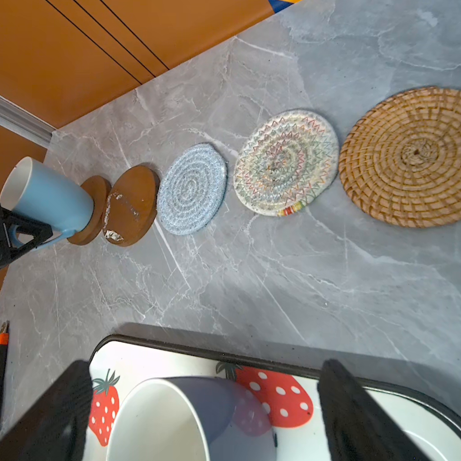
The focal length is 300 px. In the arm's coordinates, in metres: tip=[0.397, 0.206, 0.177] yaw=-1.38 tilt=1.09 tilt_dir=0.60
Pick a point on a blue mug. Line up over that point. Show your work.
Blue mug: pixel (40, 194)
Going straight down, the gripper lands at: (348, 373)
Gap right in the image ≈ -0.318 m
Gap up in the image ≈ 0.195 m
Image right, in the arm's axes = (cos(yaw), sin(yaw)) = (cos(-1.38), sin(-1.38)) = (0.190, -0.982)
Image up, in the arm's axes = (-sin(yaw), cos(yaw)) = (0.982, 0.190)
Move = gap right × image right + gap up × image up = -0.318 × (0.190, -0.982) + 0.195 × (0.982, 0.190) = (0.131, 0.349) m
Target = tip + move = (0.397, 0.206) + (0.131, 0.349) = (0.528, 0.555) m
Distance to move = √(0.131² + 0.349²) = 0.373 m
Already lined up (within 0.02 m)? 0.373 ≥ 0.02, so no
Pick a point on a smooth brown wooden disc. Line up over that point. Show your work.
Smooth brown wooden disc: pixel (98, 185)
Going straight down, the gripper lands at: (348, 373)
Gap right in the image ≈ -0.329 m
Gap up in the image ≈ 0.252 m
Image right, in the arm's axes = (cos(yaw), sin(yaw)) = (cos(-1.38), sin(-1.38)) = (0.190, -0.982)
Image up, in the arm's axes = (-sin(yaw), cos(yaw)) = (0.982, 0.190)
Move = gap right × image right + gap up × image up = -0.329 × (0.190, -0.982) + 0.252 × (0.982, 0.190) = (0.185, 0.371) m
Target = tip + move = (0.397, 0.206) + (0.185, 0.371) = (0.582, 0.577) m
Distance to move = √(0.185² + 0.371²) = 0.415 m
Already lined up (within 0.02 m)? 0.415 ≥ 0.02, so no
